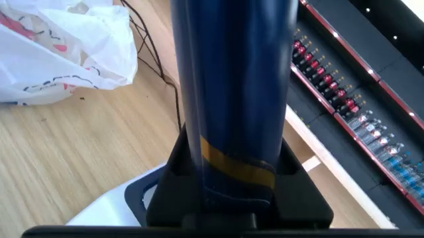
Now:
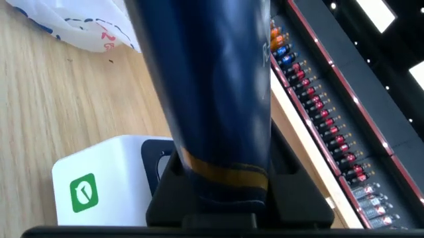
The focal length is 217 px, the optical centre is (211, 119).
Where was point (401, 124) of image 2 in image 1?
[383, 46]
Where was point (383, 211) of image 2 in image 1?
[378, 134]
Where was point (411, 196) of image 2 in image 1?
[402, 113]
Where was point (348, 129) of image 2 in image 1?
[334, 66]
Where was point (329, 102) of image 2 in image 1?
[311, 44]
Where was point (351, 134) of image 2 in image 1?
[338, 70]
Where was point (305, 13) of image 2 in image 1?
out of view
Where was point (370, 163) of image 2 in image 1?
[360, 94]
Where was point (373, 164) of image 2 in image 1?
[363, 93]
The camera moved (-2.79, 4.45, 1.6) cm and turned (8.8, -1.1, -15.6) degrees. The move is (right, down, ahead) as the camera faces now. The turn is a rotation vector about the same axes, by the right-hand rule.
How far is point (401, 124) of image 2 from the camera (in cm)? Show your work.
Match in image 1: (383, 46)
Lens distortion: small
Without the rotation = (383, 46) rotated by (-8.8, 1.1, 15.6) degrees = (395, 129)
Disparity in x = 395 − 401 = -6 px, too small to triangulate
Depth by eye ≈ 175.4 cm
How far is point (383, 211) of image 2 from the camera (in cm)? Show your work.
Match in image 1: (378, 134)
Lens distortion: small
Without the rotation = (378, 134) rotated by (-8.8, 1.1, 15.6) degrees = (376, 216)
Disparity in x = 376 − 383 = -7 px, too small to triangulate
Depth by eye ≈ 158.3 cm
